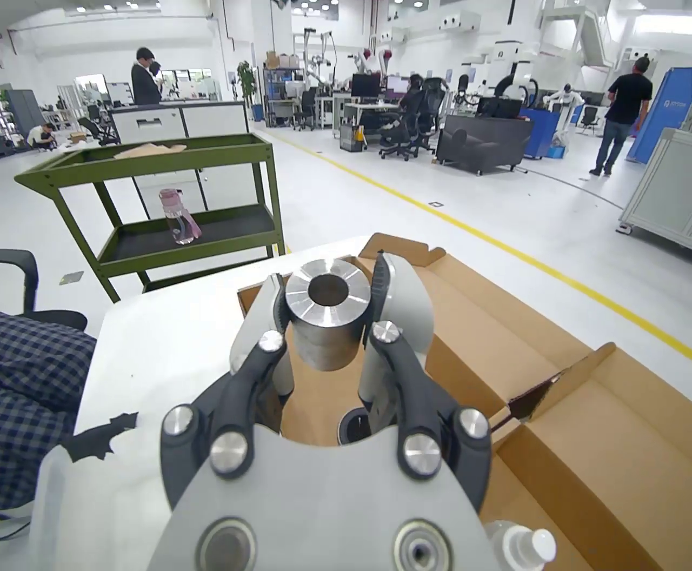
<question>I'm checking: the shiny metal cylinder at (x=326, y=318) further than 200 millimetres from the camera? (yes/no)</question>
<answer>no</answer>
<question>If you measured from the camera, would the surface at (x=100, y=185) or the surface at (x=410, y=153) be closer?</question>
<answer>surface at (x=100, y=185)</answer>
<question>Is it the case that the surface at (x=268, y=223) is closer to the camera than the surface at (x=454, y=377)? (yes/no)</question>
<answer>no</answer>
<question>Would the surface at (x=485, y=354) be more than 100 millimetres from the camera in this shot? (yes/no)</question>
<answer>yes</answer>
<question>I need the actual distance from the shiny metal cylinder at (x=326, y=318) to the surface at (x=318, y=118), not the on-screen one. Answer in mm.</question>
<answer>5745</answer>
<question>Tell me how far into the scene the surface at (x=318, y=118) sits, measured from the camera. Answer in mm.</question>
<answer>4951</answer>
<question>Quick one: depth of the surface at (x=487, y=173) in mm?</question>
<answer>2990</answer>
